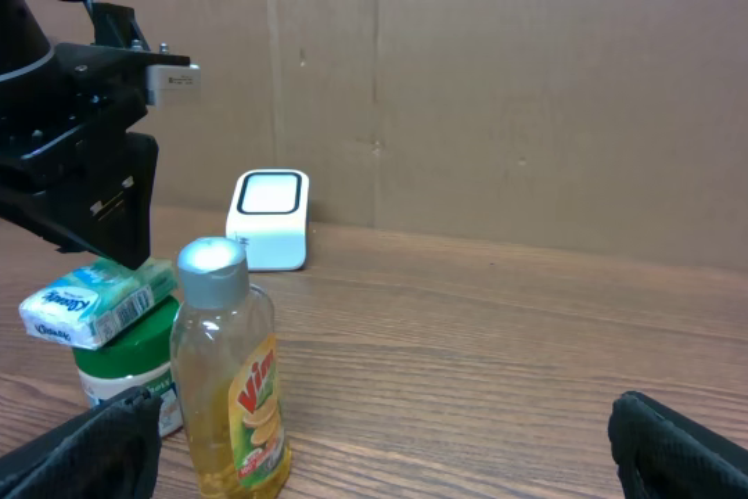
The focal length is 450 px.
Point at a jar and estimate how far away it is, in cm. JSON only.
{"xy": [128, 365], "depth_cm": 27.0}
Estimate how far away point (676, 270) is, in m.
0.561
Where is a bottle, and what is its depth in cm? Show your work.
Position in the image: (223, 344)
Opposite edges: (173, 375), (276, 363)
Size in pixels = √((276 − 173)² + (375 − 363)²) = 104 px
Real size ≈ 5.0 cm
Distance from the camera = focal length × real size ÷ size in pixels = 450 × 5.0 ÷ 104 = 21.6 cm
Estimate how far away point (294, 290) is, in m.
0.491
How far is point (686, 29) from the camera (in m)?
0.480
